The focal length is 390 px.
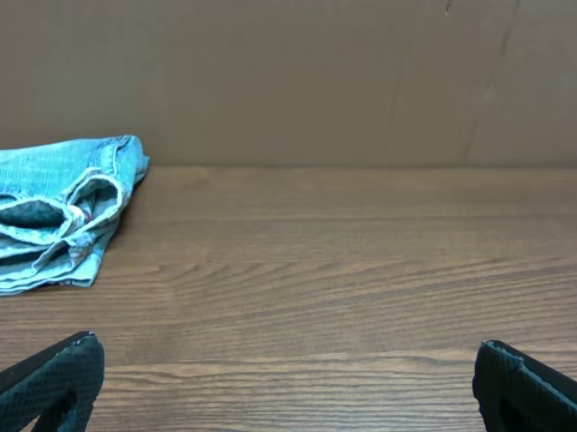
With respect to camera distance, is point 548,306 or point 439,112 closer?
point 548,306

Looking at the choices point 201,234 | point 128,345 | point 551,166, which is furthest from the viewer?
point 551,166

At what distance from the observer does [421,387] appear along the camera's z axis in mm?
284

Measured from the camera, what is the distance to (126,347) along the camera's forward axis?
0.998 feet

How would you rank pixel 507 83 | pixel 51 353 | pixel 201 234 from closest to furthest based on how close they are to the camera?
1. pixel 51 353
2. pixel 201 234
3. pixel 507 83

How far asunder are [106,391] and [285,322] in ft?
0.47

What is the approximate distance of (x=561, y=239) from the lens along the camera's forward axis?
46.7 centimetres

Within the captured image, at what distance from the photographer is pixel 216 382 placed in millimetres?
280

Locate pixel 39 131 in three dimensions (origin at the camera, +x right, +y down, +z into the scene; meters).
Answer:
(-0.364, -0.124, 0.569)

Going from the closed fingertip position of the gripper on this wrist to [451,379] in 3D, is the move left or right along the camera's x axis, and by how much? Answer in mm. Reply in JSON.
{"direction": "right", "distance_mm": 122}

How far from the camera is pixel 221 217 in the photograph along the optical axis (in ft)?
1.58

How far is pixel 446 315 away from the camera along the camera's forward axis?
1.146ft

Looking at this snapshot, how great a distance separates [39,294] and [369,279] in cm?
30.9

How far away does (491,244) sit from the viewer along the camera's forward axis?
17.85 inches

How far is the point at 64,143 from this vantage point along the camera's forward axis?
526 millimetres

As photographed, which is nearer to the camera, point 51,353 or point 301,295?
point 51,353

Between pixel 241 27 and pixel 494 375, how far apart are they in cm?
52.0

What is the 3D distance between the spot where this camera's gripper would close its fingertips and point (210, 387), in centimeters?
21.0

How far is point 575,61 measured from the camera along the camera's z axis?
0.57 meters

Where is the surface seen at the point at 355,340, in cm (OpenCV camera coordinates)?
(5.5, 10.2, 32.0)

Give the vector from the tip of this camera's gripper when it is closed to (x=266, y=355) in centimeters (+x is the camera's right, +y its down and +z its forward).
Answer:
(-1.7, 7.5, 20.8)

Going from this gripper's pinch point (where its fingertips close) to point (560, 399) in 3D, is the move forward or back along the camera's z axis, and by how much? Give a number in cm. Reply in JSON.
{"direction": "back", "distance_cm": 2.9}

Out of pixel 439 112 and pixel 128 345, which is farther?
pixel 439 112

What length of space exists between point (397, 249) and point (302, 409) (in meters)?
0.23

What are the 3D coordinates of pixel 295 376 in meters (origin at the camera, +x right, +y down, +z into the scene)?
(0.005, 0.119, 0.288)

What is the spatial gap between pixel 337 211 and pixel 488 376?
0.42 meters

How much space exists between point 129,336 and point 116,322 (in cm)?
2.3
